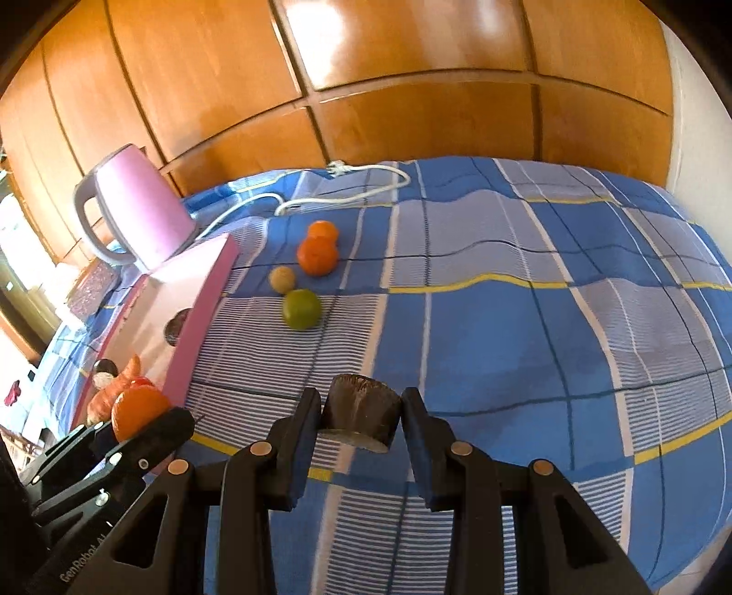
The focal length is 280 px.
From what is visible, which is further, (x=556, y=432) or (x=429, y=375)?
(x=429, y=375)

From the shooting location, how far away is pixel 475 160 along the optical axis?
1.217 ft

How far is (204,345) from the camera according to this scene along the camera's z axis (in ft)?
0.796

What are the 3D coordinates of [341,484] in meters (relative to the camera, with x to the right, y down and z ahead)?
(-0.010, 0.092, 0.136)

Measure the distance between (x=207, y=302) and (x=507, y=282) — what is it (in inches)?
11.10

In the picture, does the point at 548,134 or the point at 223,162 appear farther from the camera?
the point at 223,162

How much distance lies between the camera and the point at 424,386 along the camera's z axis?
0.168 m

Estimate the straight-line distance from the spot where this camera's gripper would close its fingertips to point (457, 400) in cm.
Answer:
6.4

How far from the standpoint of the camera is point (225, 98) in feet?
1.198

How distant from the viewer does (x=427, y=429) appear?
8.9 centimetres

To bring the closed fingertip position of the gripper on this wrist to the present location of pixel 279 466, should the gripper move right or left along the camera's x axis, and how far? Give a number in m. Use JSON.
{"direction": "left", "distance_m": 0.024}

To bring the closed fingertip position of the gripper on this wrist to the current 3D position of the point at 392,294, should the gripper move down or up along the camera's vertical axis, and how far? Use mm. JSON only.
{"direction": "up", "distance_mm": 56}

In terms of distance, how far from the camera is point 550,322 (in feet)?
0.564

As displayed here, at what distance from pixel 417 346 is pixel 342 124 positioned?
0.423 m

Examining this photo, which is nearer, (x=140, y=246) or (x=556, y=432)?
(x=556, y=432)

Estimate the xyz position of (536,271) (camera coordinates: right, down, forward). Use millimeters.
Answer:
(154, -41, 208)

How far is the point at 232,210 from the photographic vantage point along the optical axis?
45.8 cm

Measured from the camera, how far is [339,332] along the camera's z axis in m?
0.217

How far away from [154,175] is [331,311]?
421mm

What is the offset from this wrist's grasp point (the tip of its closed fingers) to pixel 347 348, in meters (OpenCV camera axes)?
(-0.010, -0.014, 0.075)

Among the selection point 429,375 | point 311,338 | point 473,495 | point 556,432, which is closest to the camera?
point 473,495

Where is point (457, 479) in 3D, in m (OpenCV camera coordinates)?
(0.028, 0.046, 0.068)

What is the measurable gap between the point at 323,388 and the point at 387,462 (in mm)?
68

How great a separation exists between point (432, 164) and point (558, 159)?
25.9 centimetres

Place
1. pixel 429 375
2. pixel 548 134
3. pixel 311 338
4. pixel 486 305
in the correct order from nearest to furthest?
pixel 429 375
pixel 486 305
pixel 311 338
pixel 548 134

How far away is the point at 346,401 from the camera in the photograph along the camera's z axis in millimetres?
103

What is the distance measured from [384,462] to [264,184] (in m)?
0.525
